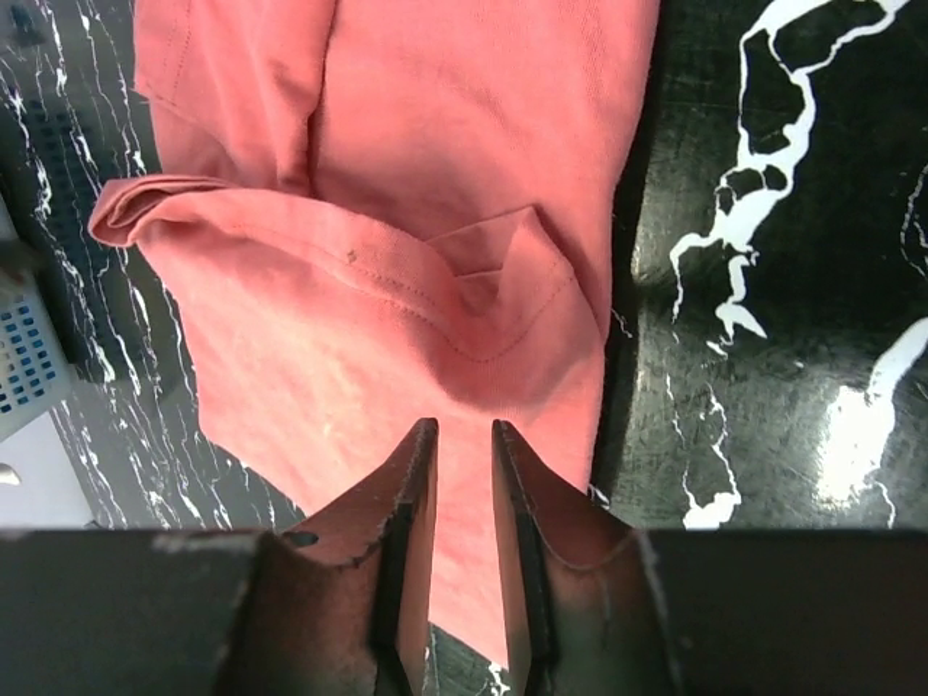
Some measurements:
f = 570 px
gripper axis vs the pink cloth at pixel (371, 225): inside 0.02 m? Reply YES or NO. NO.
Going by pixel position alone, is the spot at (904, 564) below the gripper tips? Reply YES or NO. YES.
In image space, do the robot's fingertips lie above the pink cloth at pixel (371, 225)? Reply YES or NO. NO.
